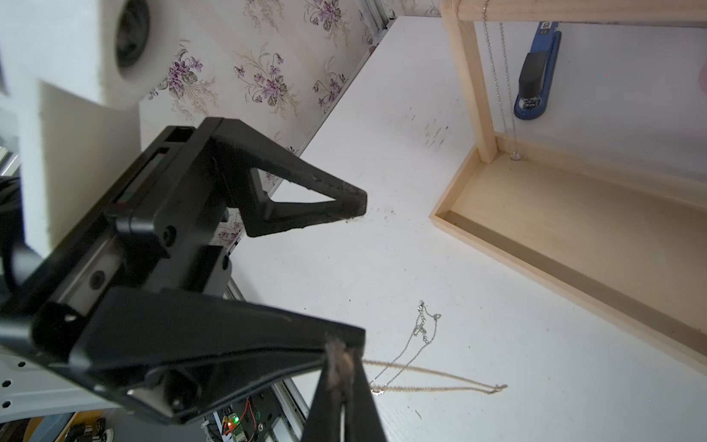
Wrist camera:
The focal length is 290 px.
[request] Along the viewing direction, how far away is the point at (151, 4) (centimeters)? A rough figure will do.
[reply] It's about 6 cm away.
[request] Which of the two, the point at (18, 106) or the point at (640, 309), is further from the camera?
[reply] Probably the point at (640, 309).
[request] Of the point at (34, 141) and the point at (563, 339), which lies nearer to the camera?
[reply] the point at (34, 141)
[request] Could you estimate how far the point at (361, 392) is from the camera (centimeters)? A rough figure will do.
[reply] It's roughly 8 cm from the lens.
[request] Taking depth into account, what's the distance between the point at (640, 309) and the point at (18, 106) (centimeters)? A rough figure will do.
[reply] They're about 46 cm apart.
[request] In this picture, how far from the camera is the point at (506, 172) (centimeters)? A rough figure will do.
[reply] 43 cm from the camera.
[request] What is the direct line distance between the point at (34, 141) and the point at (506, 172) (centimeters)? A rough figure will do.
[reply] It's about 47 cm.
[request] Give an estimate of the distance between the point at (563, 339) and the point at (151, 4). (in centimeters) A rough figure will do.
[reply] They're about 43 cm apart.
